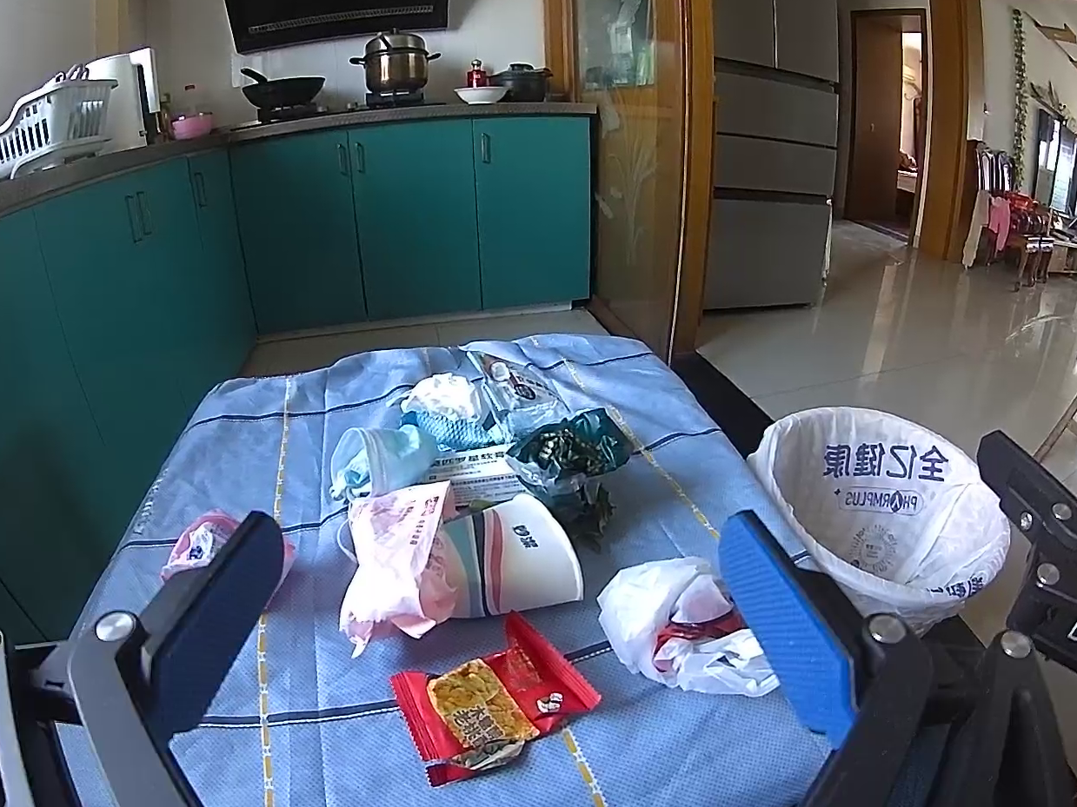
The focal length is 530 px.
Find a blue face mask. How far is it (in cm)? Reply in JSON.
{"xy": [373, 460], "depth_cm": 35.1}
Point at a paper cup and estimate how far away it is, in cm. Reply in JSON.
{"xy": [508, 558], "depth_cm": 29.9}
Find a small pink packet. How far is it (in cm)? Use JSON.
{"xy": [397, 586], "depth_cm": 22.9}
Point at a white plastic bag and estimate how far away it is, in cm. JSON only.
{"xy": [648, 598], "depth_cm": 24.4}
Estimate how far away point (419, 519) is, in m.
0.281
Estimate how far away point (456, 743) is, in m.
0.213
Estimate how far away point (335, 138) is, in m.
1.595
